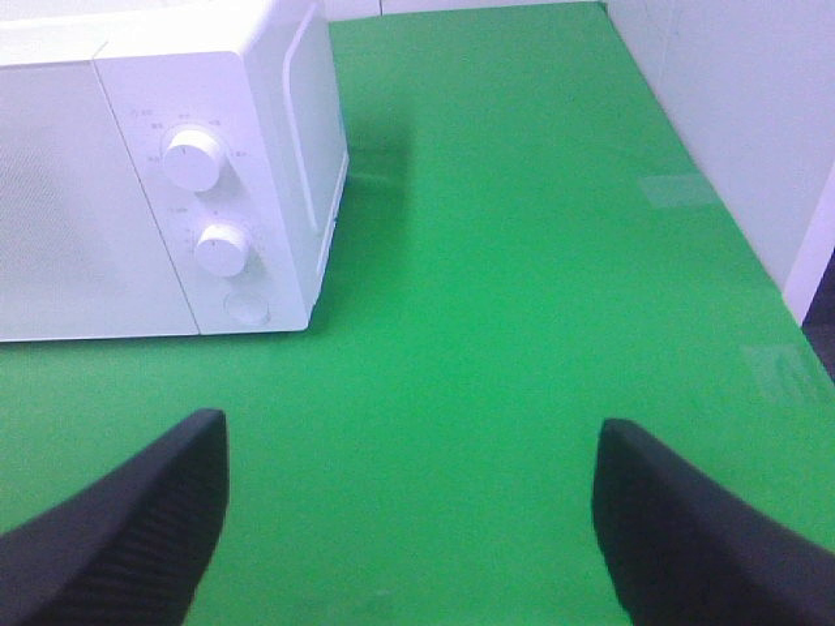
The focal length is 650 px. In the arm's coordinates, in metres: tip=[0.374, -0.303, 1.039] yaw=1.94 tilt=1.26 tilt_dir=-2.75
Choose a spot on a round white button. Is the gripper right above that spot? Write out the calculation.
Round white button: at (192, 157)
Spot straight below the gripper: below the picture
Offset right in the picture ≈ -0.144 m
Offset up in the picture ≈ 0.306 m
Picture right, in the arm's axes = (cos(yaw), sin(yaw)) = (cos(1.94), sin(1.94)) = (-0.361, 0.933)
Picture up, in the arm's axes = (-sin(yaw), cos(yaw)) = (-0.933, -0.361)
Move = offset right × picture right + offset up × picture up = -0.144 × (-0.361, 0.933) + 0.306 × (-0.933, -0.361) = (-0.234, -0.245) m
New position = tip + move = (0.374, -0.303) + (-0.234, -0.245) = (0.140, -0.548) m
Distance to move = √((-0.234)² + (-0.245)²) = 0.339 m
Lined up (within 0.02 m)? 0.339 ≥ 0.02, so no
